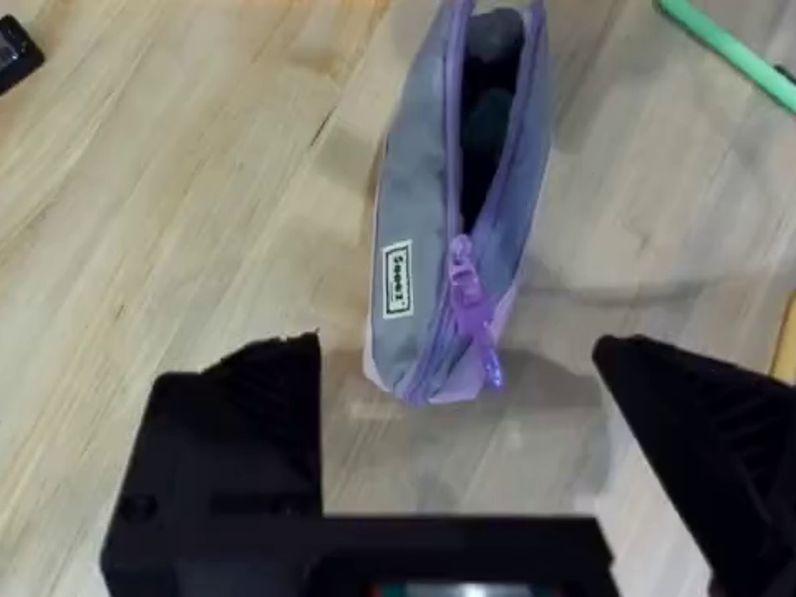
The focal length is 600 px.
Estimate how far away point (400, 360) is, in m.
0.308
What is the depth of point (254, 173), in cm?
39.4
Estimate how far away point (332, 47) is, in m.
0.406
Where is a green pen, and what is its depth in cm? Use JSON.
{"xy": [775, 80], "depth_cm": 36.2}
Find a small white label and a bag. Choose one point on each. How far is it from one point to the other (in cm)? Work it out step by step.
Small white label: at (398, 307), depth ≈ 30.8 cm
Bag: at (446, 340), depth ≈ 28.5 cm
Difference across the image ≈ 2.5 cm
Depth difference = 30.8 − 28.5 = 2.3 cm
Straight-line distance = √(difference across the image² + depth difference²) = √(2.5² + 2.3²) = 3.4 cm
